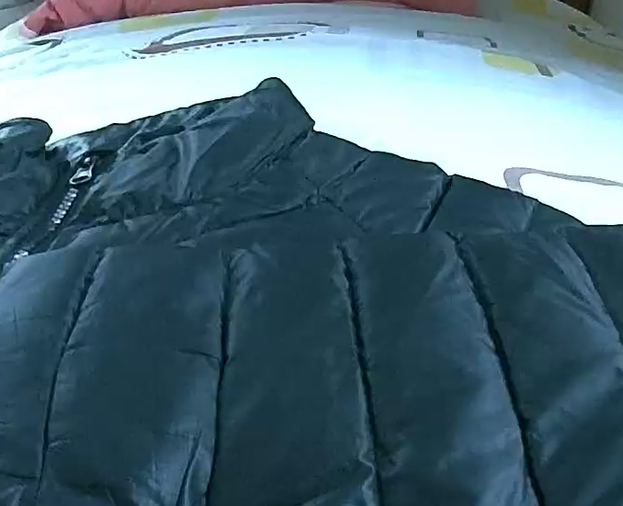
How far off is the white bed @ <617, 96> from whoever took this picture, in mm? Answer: 508 mm
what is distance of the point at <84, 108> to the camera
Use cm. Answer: 42.2 cm
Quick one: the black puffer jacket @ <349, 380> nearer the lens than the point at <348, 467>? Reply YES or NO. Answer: NO
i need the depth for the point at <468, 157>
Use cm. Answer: 30.6 cm
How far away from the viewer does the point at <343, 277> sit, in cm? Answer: 17.3 cm
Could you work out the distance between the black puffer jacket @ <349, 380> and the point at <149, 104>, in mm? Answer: 338 mm
